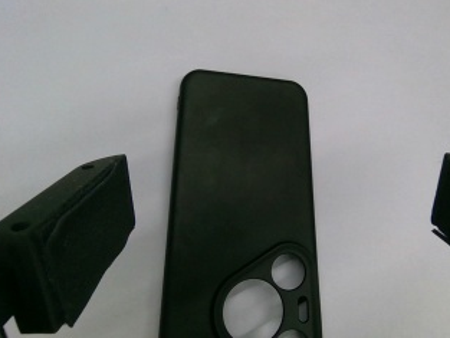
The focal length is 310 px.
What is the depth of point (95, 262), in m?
0.072
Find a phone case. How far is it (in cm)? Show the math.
Pixel: (240, 223)
Opposite edges: (171, 204), (312, 204)
Size in pixels = 312 - 171 = 141 px
Physical size ≈ 7.6 cm
Depth = focal length · physical size / size in pixels = 310 · 7.6 / 141 = 16.7 cm
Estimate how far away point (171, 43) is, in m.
0.197
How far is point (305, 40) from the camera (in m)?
0.223
